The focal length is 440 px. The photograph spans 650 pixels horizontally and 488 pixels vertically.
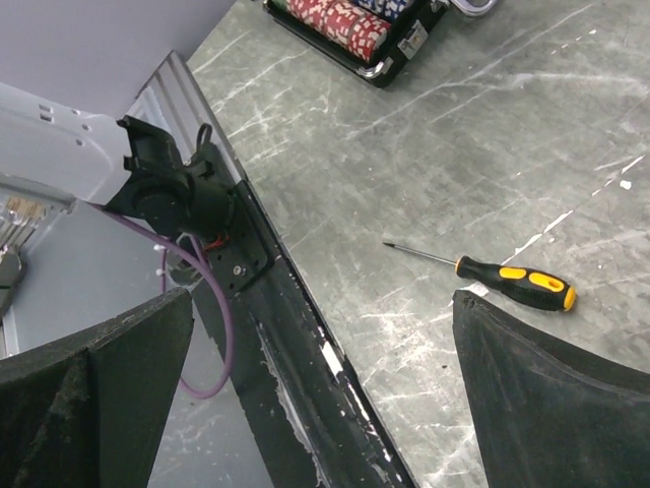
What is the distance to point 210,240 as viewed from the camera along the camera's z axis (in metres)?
0.494

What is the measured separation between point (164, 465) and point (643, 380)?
20.56 inches

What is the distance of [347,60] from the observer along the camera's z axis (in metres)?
0.425

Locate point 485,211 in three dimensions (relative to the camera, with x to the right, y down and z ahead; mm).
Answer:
(130, -26, 352)

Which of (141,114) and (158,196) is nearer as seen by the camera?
(158,196)

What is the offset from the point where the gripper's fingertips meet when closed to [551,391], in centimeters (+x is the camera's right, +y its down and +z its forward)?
(4.3, 0.9, -7.1)

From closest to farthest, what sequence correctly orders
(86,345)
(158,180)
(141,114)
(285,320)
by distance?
(86,345)
(158,180)
(285,320)
(141,114)

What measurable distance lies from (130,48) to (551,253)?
610 millimetres

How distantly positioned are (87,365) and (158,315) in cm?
3.4

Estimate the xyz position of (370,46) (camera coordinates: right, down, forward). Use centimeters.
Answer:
(4.1, -17.9, 39.6)

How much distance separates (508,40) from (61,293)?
0.689 meters

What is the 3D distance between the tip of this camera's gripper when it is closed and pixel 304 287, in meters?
0.295

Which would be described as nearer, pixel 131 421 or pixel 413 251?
pixel 131 421

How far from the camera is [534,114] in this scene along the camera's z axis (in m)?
0.347

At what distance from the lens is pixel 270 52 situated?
0.539 metres

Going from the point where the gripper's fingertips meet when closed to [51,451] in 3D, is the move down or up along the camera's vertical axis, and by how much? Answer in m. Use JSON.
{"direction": "down", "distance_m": 0.019}

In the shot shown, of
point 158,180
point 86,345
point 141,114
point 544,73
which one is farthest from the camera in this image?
point 141,114

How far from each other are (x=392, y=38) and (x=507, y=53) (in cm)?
10.1

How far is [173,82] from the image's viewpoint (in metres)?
0.639

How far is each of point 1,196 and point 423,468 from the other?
2.600 feet

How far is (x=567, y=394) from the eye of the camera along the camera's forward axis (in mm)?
73

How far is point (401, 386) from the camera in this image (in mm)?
362

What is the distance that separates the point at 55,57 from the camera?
1.943ft

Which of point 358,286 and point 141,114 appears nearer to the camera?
point 358,286

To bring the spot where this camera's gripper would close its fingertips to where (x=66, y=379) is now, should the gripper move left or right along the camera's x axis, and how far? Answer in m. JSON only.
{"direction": "left", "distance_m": 0.046}

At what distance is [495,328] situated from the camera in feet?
0.347

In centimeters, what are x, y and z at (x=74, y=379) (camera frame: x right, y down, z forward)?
(-4.8, 2.6, 8.5)
